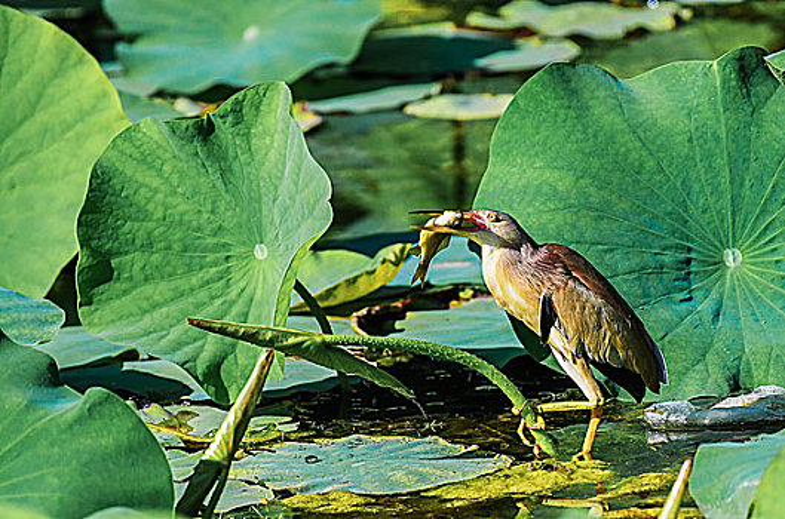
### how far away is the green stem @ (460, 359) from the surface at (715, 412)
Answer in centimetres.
The estimated distance from the green stem @ (460, 359) to the surface at (715, 412) is 28.2 centimetres.

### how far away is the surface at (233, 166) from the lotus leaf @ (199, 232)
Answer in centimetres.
The estimated distance from the surface at (233, 166) to the lotus leaf @ (199, 232) is 7.5 centimetres.

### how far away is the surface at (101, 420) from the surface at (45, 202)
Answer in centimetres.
The estimated distance from the surface at (101, 420) to the surface at (45, 202) is 69.1 centimetres.

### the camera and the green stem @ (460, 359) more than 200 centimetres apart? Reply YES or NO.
NO

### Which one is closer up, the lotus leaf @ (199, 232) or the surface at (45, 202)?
Between the lotus leaf @ (199, 232) and the surface at (45, 202), the one closer to the camera is the lotus leaf @ (199, 232).

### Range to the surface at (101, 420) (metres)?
The surface at (101, 420) appears at a camera distance of 1.300 metres.

